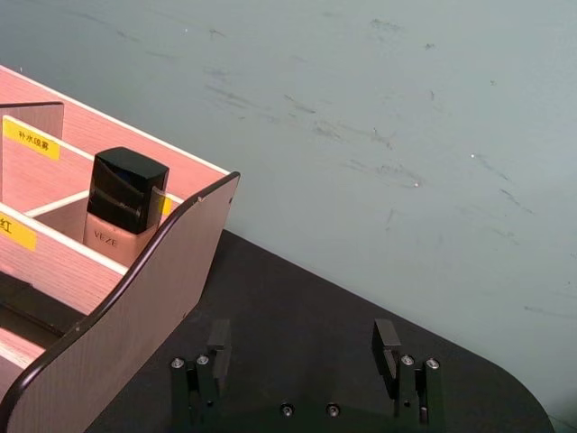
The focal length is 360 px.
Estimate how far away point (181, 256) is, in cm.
23.6
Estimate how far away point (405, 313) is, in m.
0.447
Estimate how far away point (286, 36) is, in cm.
38.2
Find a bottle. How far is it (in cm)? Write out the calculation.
Pixel: (129, 180)
Opposite edges: (89, 200), (160, 212)
Span in pixels = √((160 − 89)² + (212 − 200)²) = 72 px
True span ≈ 4.3 cm
Distance from the camera = focal length × true span ÷ span in pixels = 360 × 4.3 ÷ 72 = 21.5 cm
